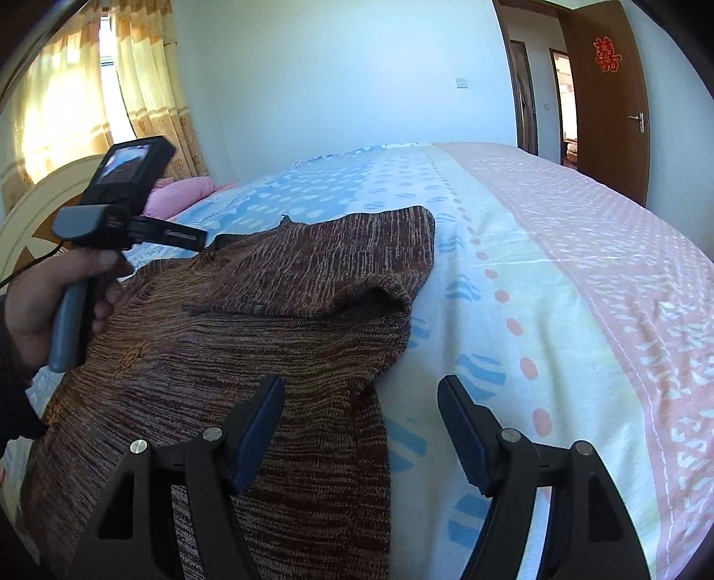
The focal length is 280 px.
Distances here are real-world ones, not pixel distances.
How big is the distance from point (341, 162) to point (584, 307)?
893 millimetres

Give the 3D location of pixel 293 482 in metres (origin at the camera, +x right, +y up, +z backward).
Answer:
(-0.028, -0.073, -0.094)

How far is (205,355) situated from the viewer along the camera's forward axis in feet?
0.544

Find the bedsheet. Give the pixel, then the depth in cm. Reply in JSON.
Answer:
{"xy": [558, 312], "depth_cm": 14.3}

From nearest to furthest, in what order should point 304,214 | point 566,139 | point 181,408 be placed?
point 181,408 < point 304,214 < point 566,139

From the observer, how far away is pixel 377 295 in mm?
175

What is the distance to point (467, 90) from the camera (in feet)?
4.726

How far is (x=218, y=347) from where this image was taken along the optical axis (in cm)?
17.0

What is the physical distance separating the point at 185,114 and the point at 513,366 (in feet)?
7.182

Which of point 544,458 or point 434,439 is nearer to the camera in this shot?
point 544,458

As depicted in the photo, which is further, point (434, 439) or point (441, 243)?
point (441, 243)

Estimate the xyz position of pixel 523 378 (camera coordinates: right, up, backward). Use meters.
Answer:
(0.082, -0.036, -0.116)

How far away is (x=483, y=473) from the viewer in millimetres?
60

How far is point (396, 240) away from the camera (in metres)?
0.242

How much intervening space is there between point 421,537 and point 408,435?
0.046 m

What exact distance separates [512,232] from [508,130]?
2120 mm

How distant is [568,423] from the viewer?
8.9cm

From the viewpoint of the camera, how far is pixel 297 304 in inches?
7.54
